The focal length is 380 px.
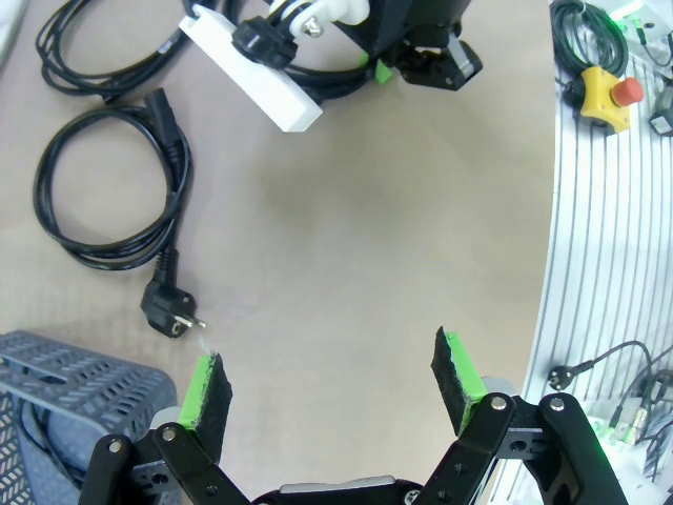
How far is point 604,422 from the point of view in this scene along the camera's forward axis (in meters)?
0.444

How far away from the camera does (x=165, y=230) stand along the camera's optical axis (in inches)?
10.84

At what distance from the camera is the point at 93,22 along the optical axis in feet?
0.895

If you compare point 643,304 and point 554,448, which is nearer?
point 554,448

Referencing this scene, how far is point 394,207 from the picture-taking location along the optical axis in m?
0.298

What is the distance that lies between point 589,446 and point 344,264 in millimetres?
238

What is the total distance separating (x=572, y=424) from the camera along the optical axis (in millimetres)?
79

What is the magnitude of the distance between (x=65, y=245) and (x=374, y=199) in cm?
26.2

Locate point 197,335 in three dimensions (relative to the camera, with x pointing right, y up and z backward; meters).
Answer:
(-0.114, -0.062, -0.292)

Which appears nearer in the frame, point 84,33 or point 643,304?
point 84,33

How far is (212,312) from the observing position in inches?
11.51

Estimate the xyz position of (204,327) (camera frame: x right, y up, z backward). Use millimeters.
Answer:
(-107, -56, -293)

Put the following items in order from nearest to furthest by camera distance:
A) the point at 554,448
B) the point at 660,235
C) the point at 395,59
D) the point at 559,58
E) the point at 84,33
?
the point at 554,448 < the point at 395,59 < the point at 84,33 < the point at 559,58 < the point at 660,235

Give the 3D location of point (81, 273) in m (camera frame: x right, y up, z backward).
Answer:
(-0.226, -0.013, -0.284)

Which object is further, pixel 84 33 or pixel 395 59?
pixel 84 33

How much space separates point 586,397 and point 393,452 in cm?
36.9

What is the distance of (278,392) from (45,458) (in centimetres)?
28.4

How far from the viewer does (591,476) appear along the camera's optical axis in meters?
0.061

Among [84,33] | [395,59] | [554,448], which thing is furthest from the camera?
[84,33]

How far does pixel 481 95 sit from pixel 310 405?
0.999 feet

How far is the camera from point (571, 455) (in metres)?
0.069

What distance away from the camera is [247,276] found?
0.293 meters

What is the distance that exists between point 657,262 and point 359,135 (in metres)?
0.555
